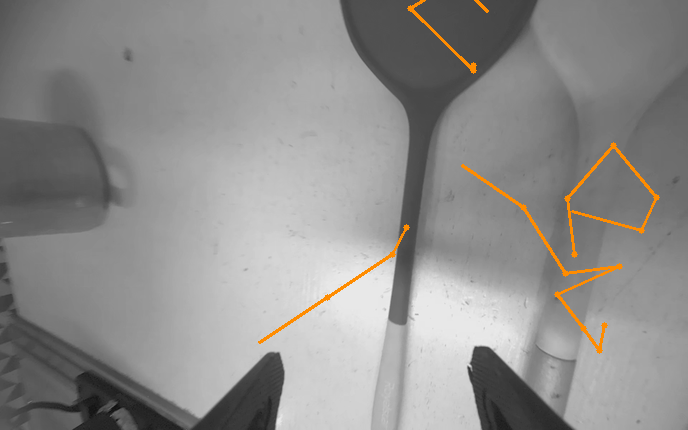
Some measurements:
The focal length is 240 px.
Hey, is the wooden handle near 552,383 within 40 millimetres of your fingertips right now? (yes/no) no
